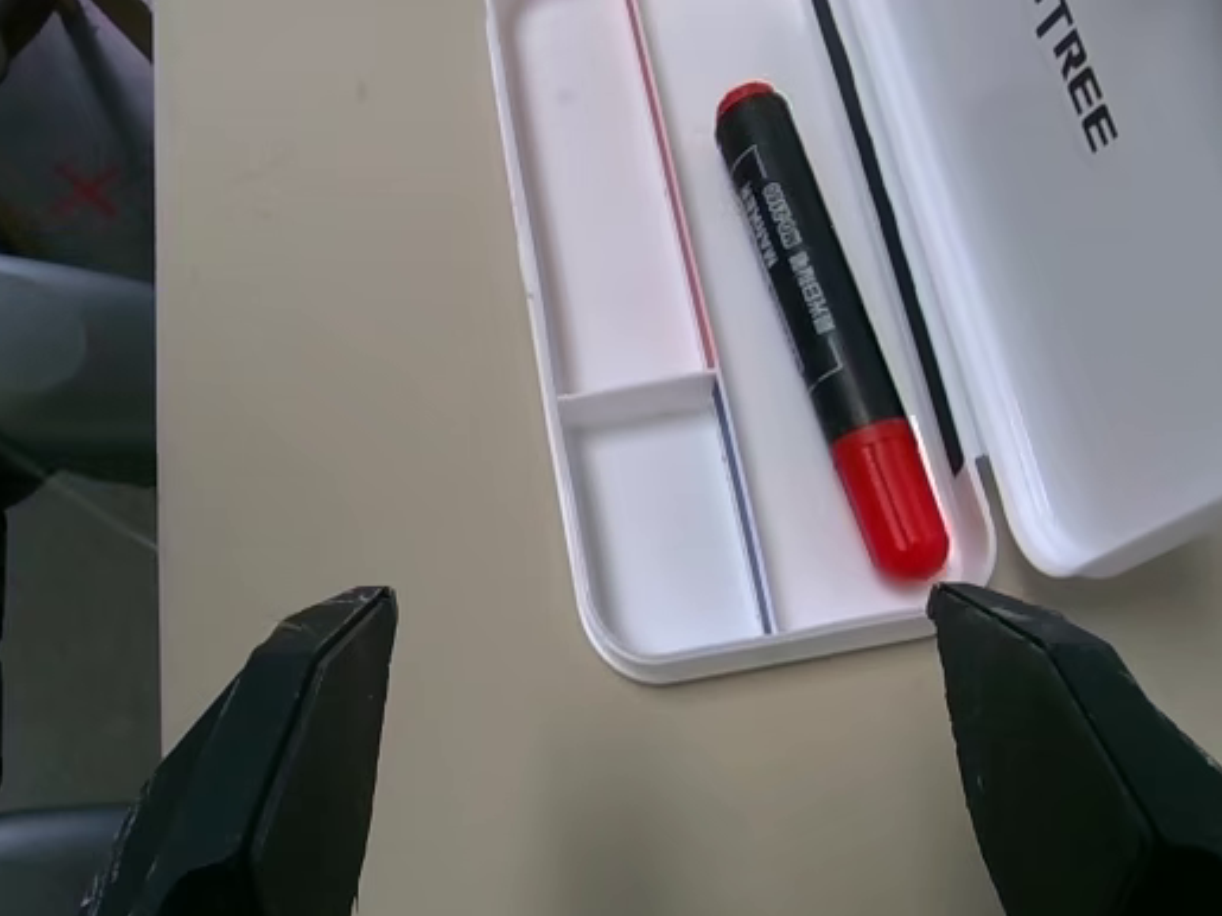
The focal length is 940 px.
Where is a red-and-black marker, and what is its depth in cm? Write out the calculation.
Position in the image: (876, 454)
Endpoints: (796, 346), (867, 320)
Apparent size = √((867 - 796)² + (346 - 320)²) = 76 px
Actual size ≈ 1.6 cm
Depth = focal length × actual size / apparent size = 940 × 1.6 / 76 = 19.8 cm
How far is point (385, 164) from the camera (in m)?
0.245
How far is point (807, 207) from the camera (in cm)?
21.2
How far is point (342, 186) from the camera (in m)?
0.244
